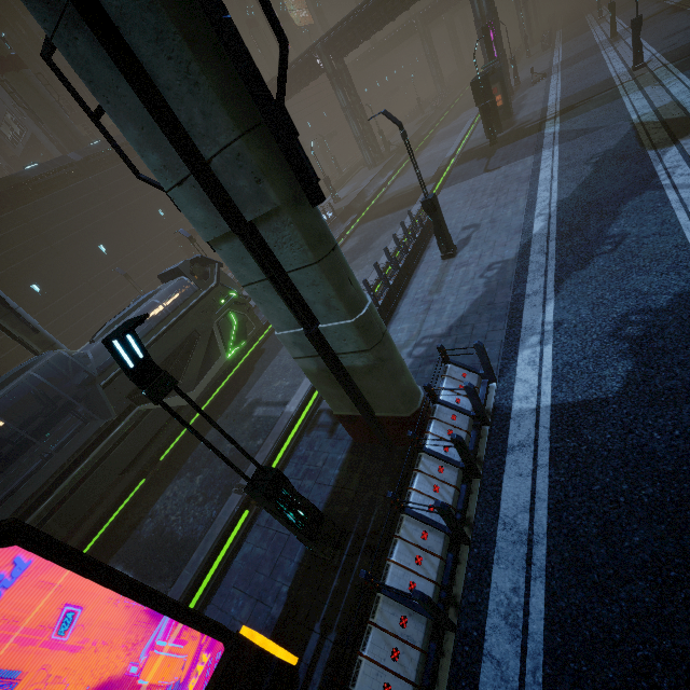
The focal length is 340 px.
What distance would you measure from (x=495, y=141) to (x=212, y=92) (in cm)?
2393

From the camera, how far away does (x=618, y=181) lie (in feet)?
39.2

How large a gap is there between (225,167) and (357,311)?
2762 millimetres

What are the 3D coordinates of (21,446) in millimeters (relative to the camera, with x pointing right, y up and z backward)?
(-9706, -3052, -10336)

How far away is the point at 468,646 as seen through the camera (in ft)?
15.7

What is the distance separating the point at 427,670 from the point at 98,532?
1308 centimetres

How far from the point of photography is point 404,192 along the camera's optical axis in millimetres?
28781

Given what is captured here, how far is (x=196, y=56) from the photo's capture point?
3779 millimetres

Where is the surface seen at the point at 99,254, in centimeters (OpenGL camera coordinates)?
(-1987, 729, -2795)

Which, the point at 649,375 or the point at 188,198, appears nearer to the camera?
the point at 188,198

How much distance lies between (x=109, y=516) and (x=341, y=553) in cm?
1100

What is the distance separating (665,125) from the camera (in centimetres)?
1341

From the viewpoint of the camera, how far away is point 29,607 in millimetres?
10992

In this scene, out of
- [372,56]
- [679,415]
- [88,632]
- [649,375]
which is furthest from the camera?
[372,56]

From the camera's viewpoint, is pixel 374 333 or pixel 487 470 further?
pixel 487 470

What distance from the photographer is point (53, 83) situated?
35875 millimetres

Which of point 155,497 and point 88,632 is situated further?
point 155,497

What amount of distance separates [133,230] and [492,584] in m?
35.2

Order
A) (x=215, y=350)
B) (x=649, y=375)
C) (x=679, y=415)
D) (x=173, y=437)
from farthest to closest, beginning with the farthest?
(x=215, y=350), (x=173, y=437), (x=649, y=375), (x=679, y=415)

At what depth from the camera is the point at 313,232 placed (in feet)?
16.3

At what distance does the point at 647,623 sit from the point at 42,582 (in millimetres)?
15745

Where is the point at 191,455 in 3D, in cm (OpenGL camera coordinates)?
(-624, -449, -1401)

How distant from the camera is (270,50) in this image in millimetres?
51875
